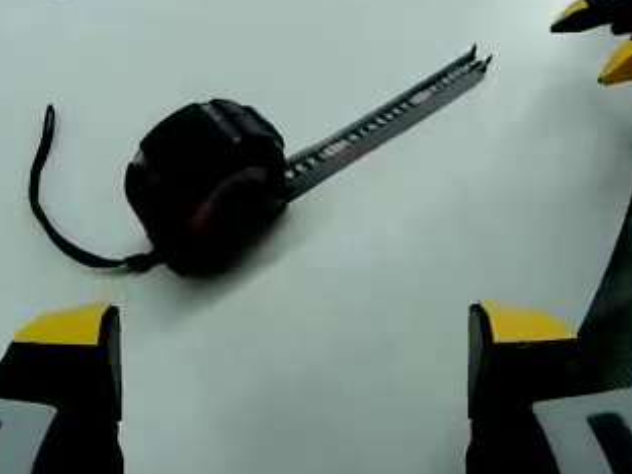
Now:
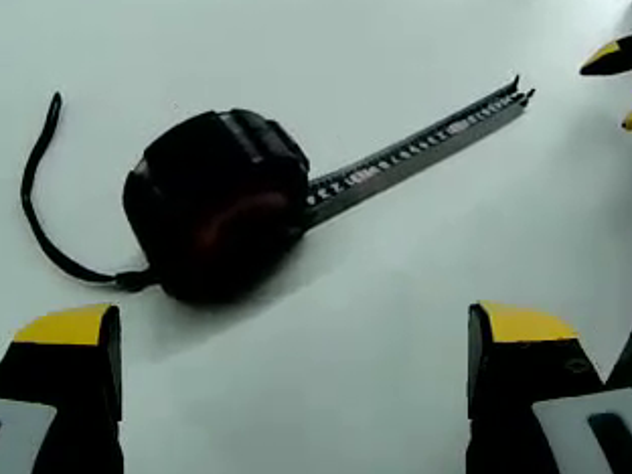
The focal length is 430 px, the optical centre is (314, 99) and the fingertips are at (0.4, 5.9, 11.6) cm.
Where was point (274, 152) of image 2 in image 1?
[251, 132]
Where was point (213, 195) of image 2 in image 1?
[202, 178]
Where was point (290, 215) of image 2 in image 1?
[272, 188]
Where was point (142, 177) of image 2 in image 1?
[141, 167]
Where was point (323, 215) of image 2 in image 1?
[302, 187]
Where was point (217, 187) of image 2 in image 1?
[205, 171]
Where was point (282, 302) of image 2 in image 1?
[273, 268]
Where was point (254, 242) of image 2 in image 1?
[242, 213]
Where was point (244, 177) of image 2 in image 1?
[227, 158]
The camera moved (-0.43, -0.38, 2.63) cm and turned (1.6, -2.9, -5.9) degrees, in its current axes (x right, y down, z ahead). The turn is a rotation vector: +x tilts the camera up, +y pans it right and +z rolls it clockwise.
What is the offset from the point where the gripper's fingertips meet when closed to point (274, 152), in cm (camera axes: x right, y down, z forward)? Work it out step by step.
In image 1: (251, 132)
Lens distortion: small
With the camera's turn undone = (251, 132) rotated by (-1.6, 2.9, 5.9) degrees = (269, 138)
Parallax in y = 138 - 152 = -14 px
Pixels from centre = 138 - 99 = 39 px
Depth = (focal length * move down - pixels from centre * move ahead) / parallax = (430 * (-0.38) - 39 * 2.63) / (-14) = (-163.4 - 102.57) / (-14) = -265.97 / (-14) = 19.0 cm
Right of the camera = (x - centre x) * depth / focal length = (274 - 314) * 19.0 / 430 = -1.8 cm
Down from the camera = (y - centre y) * depth / focal length = (152 - 99) * 19.0 / 430 = 2.3 cm
From the fingertips = (right, down, depth) - fingertips = (-1.8, 2.3, 19.0) - (0.4, 5.9, 11.6) = (-2.2, -3.6, 7.4) cm
If I closed now, would that point be between the fingertips? no
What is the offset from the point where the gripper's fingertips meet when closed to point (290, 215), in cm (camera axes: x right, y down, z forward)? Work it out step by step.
In image 1: (272, 188)
Lens distortion: too large to triangulate
Depth: about 20.8 cm
Right of the camera: about -1.2 cm
Down from the camera: about 5.8 cm
From the fingertips = (right, down, depth) - fingertips = (-1.2, 5.8, 20.8) - (0.4, 5.9, 11.6) = (-1.6, -0.1, 9.2) cm
If I closed now, would that point be between the fingertips? no
